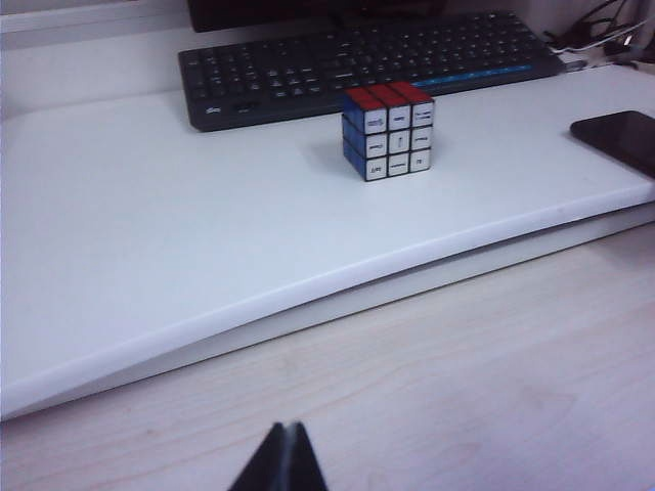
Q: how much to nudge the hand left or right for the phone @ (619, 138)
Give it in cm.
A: right: 24.0 cm
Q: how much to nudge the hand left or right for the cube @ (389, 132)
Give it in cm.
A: right: 4.7 cm
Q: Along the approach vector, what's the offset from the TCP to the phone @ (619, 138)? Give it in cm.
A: 31.9 cm
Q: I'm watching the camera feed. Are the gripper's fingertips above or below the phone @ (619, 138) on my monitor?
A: below
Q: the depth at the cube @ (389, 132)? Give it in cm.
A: 35.6 cm
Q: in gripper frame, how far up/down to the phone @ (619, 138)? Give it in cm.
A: down: 2.9 cm
